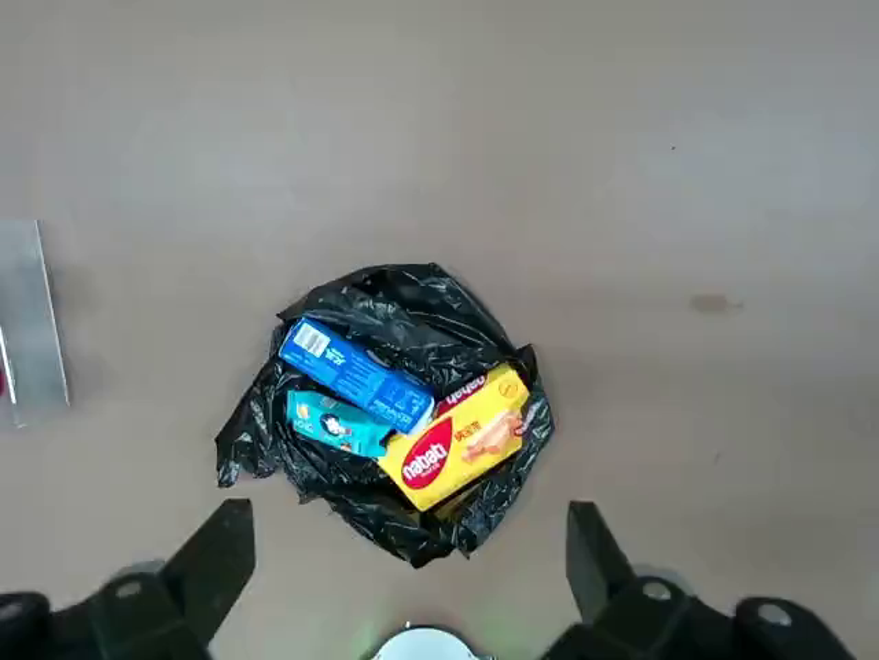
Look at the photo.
Query: Could you tell me the width of the blue snack @ (327,358) in mm? Tell me briefly.
Result: Looks like 54 millimetres.
Query: 700 millimetres of clearance, enough for the black bag?
Result: yes
Query: Tell me the actual length of the yellow snack packet @ (474,432). Answer in mm. Tell me briefly.
Result: around 196 millimetres
Query: Which is the longer object end to end, the small teal packet @ (322,418) or the blue snack @ (327,358)? Tell me briefly.
Result: I'd go with the blue snack.
Query: Along the viewing direction, how far away is the small teal packet @ (322,418) in mm? Tell me briefly.
Result: 631 millimetres, roughly.
Query: i need the depth for the black bag
Answer in mm. Tell me briefly.
Result: Close to 578 millimetres.
